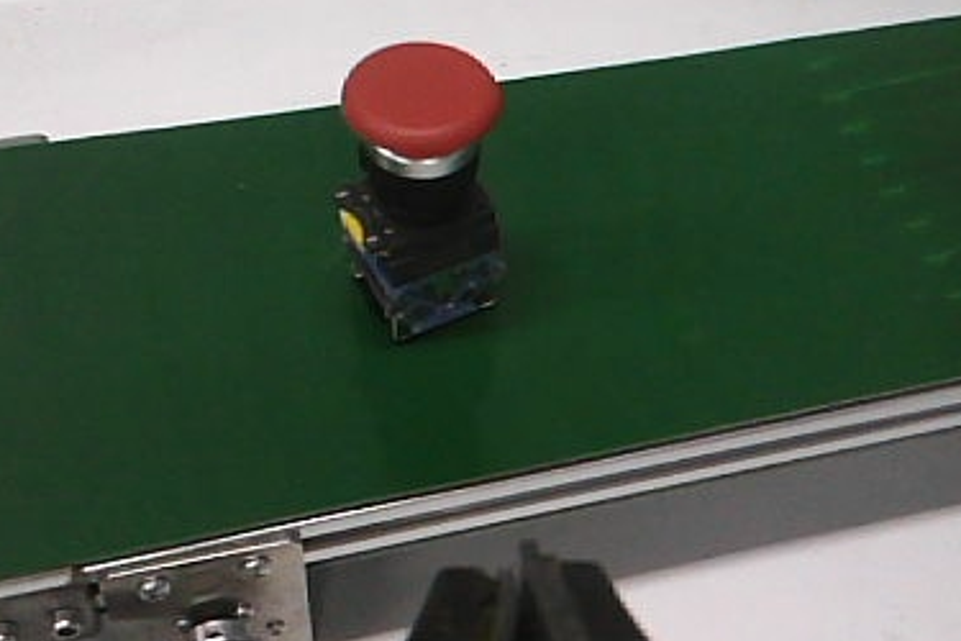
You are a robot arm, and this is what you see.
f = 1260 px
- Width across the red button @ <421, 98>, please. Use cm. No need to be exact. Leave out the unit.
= 4
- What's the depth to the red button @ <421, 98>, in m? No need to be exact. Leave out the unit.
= 0.30
